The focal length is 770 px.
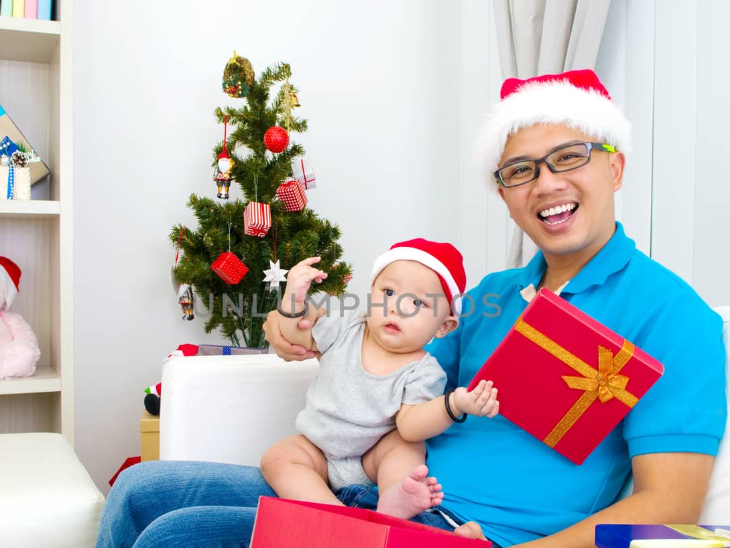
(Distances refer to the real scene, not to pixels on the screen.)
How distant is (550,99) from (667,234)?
1127mm

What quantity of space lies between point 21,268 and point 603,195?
7.10ft

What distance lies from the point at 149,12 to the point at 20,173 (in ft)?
2.85

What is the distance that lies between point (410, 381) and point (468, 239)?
6.88 feet

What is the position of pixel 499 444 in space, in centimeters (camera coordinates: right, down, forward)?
(20, 25, 115)

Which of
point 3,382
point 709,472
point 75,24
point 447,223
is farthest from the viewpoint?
point 447,223

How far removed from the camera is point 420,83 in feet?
10.9

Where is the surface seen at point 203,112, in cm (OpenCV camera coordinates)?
(-62, -62, 298)

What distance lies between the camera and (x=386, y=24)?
10.7 feet

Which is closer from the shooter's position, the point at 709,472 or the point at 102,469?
the point at 709,472

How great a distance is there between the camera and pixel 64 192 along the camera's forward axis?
2.40 m

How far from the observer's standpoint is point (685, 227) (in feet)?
7.12

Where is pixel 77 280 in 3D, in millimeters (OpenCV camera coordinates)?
(-1068, 25, 2837)

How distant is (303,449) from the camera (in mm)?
1285

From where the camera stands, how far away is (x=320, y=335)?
1.35 metres

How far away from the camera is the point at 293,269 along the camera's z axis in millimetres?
1278

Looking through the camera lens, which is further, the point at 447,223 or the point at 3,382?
the point at 447,223

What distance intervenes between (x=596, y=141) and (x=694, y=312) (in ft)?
1.09

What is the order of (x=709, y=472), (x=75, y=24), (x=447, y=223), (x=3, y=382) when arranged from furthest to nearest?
(x=447, y=223)
(x=75, y=24)
(x=3, y=382)
(x=709, y=472)

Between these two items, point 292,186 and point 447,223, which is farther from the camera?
point 447,223

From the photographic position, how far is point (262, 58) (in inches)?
121

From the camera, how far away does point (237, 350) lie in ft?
8.18

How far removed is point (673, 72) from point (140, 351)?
81.0 inches
